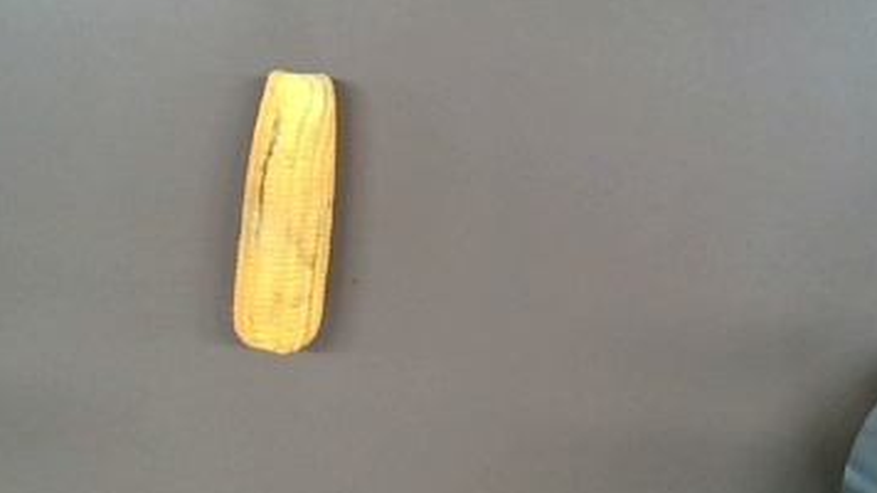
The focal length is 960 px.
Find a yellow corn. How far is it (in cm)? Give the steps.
Location: (289, 198)
Edges: (273, 351), (303, 74)
Size in the image = sqrt((303 - 273)**2 + (351 - 74)**2) = 279 px
True size ~ 15.1 cm
Depth = focal length * true size / size in the image = 960 * 15.1 / 279 = 52.0 cm
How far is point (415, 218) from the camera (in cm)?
55.5
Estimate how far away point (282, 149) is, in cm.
50.9
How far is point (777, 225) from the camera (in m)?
0.552
